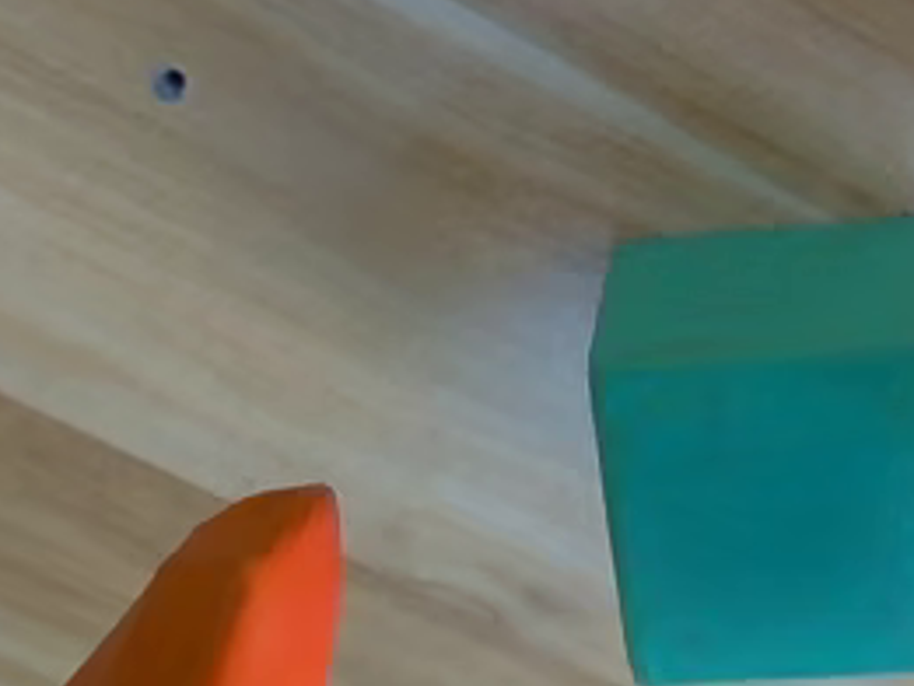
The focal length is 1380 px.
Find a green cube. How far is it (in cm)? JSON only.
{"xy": [796, 453], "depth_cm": 14.3}
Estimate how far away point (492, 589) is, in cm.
20.2
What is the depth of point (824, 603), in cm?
15.1
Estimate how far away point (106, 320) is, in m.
0.18
